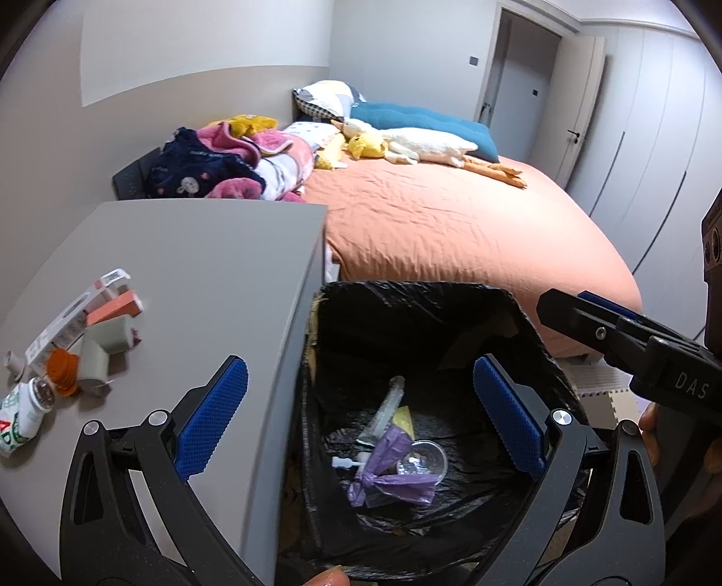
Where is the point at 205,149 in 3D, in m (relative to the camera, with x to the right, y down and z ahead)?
(-0.352, -0.309, 0.494)

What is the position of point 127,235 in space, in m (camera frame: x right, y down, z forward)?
(-0.346, -0.076, 0.294)

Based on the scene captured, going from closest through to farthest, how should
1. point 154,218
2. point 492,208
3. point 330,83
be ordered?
point 154,218
point 492,208
point 330,83

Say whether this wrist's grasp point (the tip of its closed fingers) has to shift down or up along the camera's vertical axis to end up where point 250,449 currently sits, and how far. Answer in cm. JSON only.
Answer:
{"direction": "down", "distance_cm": 7.4}

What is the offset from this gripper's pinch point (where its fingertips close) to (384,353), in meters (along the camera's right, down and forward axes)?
(0.039, 0.083, 0.350)

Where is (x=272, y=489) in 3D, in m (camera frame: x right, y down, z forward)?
(-0.080, 0.180, 0.188)

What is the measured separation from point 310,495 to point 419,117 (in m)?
1.94

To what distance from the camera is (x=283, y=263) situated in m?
0.28

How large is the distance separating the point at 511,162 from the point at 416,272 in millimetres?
1576

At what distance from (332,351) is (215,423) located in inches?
15.19

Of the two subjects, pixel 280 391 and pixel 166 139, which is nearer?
pixel 280 391

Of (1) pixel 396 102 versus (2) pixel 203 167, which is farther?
(1) pixel 396 102

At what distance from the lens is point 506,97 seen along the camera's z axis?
2851 millimetres

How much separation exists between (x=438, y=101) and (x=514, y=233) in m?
2.10

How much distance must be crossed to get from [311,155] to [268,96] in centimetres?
50.5

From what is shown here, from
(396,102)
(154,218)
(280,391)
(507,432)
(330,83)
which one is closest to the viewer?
(507,432)

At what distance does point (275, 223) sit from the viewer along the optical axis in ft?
1.10

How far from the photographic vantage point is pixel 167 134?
51.3 centimetres

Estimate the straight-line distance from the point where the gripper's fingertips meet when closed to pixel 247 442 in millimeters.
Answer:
108

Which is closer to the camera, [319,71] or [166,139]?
[166,139]

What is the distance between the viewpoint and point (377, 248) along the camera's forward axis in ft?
2.65

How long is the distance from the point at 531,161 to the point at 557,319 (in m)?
3.55

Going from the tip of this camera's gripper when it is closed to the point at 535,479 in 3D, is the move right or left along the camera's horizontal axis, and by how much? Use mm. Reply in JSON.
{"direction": "right", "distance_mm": 50}

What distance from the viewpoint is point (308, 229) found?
0.33 metres

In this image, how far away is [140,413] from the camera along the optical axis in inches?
5.78

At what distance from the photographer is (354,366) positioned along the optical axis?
48.0 cm

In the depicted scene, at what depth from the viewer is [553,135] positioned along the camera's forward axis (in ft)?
6.69
